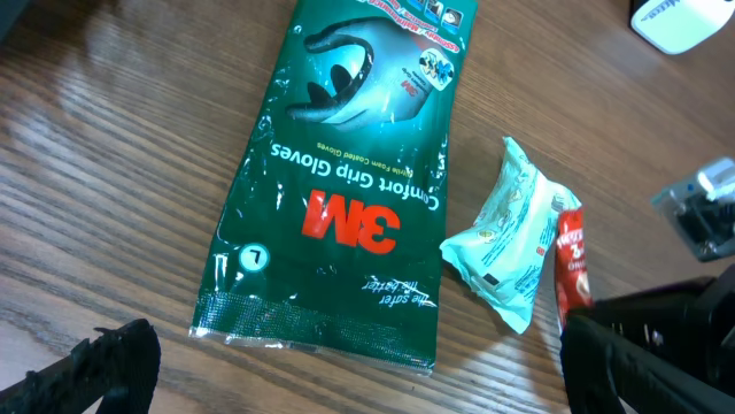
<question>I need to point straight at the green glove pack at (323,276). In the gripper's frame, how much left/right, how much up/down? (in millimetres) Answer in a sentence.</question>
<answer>It's 25 millimetres left and 56 millimetres down in the gripper's frame.</answer>
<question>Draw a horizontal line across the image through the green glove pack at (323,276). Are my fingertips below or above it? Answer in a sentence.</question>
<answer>The fingertips appear below the green glove pack at (323,276) in the image.</answer>
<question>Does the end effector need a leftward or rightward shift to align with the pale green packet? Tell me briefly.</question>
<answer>Right, that's it.</answer>
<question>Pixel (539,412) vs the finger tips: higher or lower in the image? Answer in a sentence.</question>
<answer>Pixel (539,412) is lower in the image.</answer>
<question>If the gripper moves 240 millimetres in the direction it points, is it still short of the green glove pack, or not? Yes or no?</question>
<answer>no</answer>
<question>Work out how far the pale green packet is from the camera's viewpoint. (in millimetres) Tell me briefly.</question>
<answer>243 millimetres or so.</answer>
